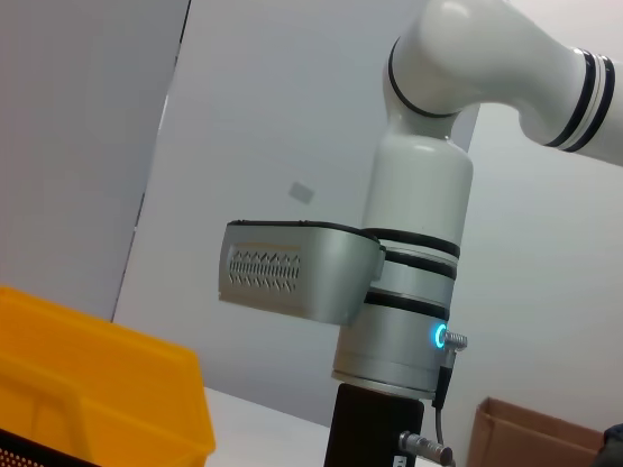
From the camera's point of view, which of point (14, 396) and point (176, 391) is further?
point (176, 391)

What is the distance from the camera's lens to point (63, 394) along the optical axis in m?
0.385

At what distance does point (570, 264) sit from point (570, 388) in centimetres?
48.6

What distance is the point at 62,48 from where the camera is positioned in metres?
0.645

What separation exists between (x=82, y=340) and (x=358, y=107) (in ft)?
1.632

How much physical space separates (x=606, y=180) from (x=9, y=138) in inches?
96.98

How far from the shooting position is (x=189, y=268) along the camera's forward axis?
0.898 metres

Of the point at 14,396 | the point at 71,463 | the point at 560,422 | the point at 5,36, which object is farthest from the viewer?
the point at 560,422

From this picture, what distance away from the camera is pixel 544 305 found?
8.722ft

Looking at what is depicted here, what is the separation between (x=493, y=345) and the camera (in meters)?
2.670

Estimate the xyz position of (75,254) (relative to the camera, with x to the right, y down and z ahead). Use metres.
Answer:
(-0.263, 0.023, 0.768)

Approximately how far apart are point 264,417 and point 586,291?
7.152 feet

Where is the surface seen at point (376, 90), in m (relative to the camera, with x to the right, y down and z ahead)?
(0.084, -0.186, 0.890)

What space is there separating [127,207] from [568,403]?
90.57 inches

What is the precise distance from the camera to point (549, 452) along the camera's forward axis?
2.378m

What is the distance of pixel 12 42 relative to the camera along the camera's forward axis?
1.894 ft

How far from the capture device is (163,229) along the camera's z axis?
2.927 ft

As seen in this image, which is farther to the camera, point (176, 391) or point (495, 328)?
point (495, 328)

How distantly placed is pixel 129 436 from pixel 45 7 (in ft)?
1.232

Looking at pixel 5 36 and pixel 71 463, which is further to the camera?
pixel 5 36

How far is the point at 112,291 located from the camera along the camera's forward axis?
0.882m

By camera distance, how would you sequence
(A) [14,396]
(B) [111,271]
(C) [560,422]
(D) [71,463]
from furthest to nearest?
1. (C) [560,422]
2. (B) [111,271]
3. (A) [14,396]
4. (D) [71,463]

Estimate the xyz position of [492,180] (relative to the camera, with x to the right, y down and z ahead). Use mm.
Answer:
(691, -204, 2625)
